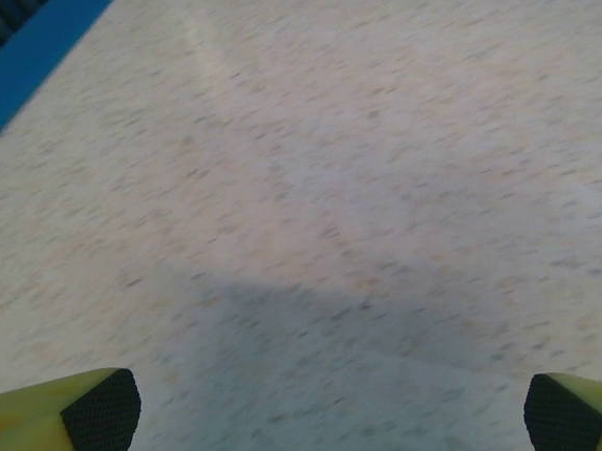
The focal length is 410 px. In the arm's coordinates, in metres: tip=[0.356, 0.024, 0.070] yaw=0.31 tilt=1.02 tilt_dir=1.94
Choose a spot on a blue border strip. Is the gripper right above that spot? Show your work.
Blue border strip: pixel (42, 38)
Spot straight below the gripper: (345, 426)
Offset right in the picture ≈ -0.230 m
Offset up in the picture ≈ 0.272 m
Picture right, in the arm's axes = (cos(yaw), sin(yaw)) = (cos(0.31), sin(0.31)) = (0.952, 0.305)
Picture up, in the arm's axes = (-sin(yaw), cos(yaw)) = (-0.305, 0.952)
Move = offset right · picture right + offset up · picture up = -0.230 · (0.952, 0.305) + 0.272 · (-0.305, 0.952) = (-0.302, 0.189) m
Target = tip + move = (0.356, 0.024) + (-0.302, 0.189) = (0.054, 0.213) m
Distance to move = √((-0.302)² + 0.189²) = 0.356 m
Lined up (within 0.02 m)? 0.356 ≥ 0.02, so no
